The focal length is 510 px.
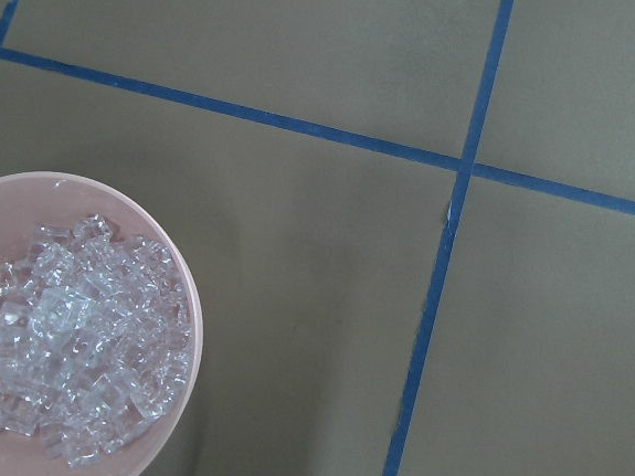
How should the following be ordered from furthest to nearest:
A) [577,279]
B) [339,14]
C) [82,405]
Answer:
[339,14], [577,279], [82,405]

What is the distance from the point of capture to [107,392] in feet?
1.146

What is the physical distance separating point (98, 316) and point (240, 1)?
273mm

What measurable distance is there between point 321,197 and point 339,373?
134 millimetres

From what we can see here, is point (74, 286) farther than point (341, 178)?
No

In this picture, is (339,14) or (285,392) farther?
(339,14)

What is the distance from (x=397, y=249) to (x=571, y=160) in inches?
5.90

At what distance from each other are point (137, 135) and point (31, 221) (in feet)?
0.344

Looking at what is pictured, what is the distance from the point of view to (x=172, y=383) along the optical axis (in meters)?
0.349

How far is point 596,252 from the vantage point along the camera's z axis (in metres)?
0.376

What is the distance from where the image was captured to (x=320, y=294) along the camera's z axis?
38.6cm

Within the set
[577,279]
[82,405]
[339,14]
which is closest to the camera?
[82,405]

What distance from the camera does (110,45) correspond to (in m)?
0.425

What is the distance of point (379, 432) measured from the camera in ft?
1.217

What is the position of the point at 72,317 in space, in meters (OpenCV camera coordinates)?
(-0.160, 0.052, 0.338)

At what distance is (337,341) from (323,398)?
0.042 m

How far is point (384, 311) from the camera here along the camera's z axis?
15.01 inches

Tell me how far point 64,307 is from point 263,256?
0.139 m

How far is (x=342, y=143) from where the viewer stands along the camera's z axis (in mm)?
400

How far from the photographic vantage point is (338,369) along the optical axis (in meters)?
0.379

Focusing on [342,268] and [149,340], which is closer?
[149,340]

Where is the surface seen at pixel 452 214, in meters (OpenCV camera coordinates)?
(0.103, -0.018, 0.387)

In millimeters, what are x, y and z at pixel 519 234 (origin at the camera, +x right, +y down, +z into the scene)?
(152, -3, 381)
